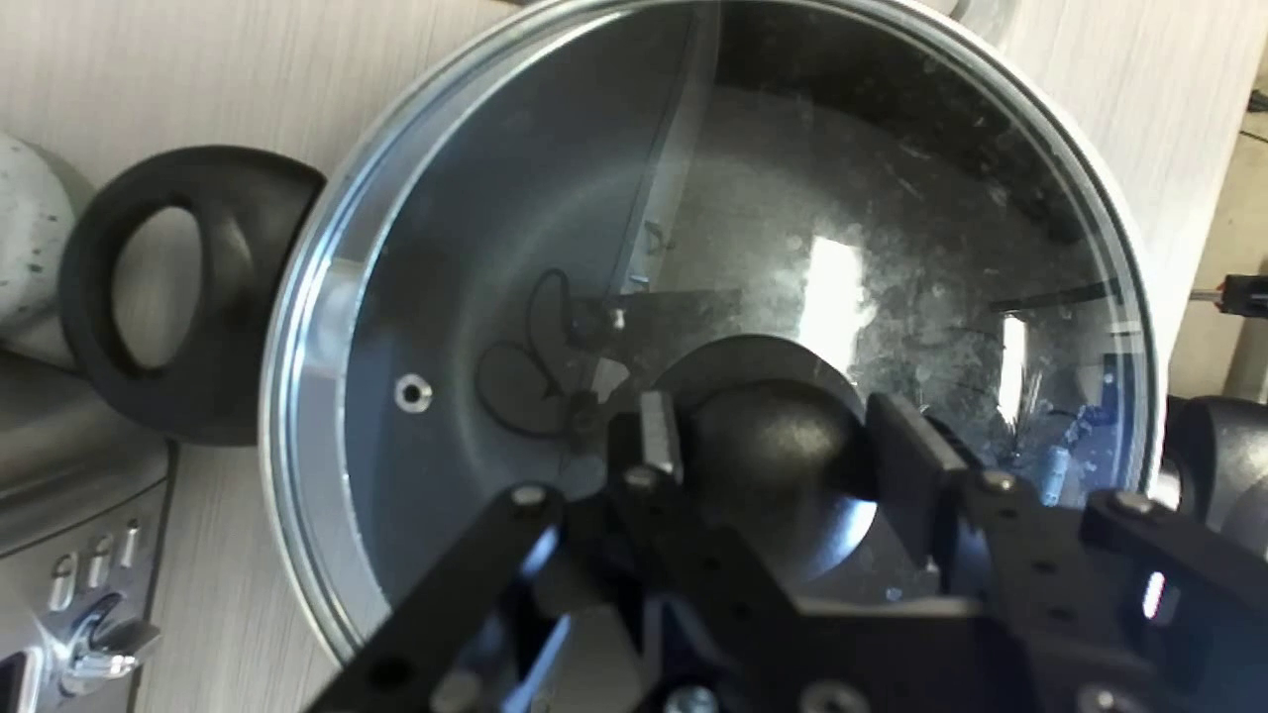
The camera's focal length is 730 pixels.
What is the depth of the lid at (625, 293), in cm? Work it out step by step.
Physical size ≈ 23.3 cm
Edges: (266, 368), (1111, 192)
Size in pixels = √((1111 - 266)² + (368 - 192)²) = 863 px
Distance = focal length × physical size / size in pixels = 730 × 23.3 / 863 = 19.7 cm
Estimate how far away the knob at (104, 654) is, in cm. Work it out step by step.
Physical size ≈ 2.2 cm
Edges: (76, 626), (126, 675)
Size in pixels = √((126 - 76)² + (675 - 626)²) = 70 px
Distance = focal length × physical size / size in pixels = 730 × 2.2 / 70 = 22.9 cm
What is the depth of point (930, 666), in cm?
8.8
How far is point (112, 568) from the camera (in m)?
0.24
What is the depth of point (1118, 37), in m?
0.32
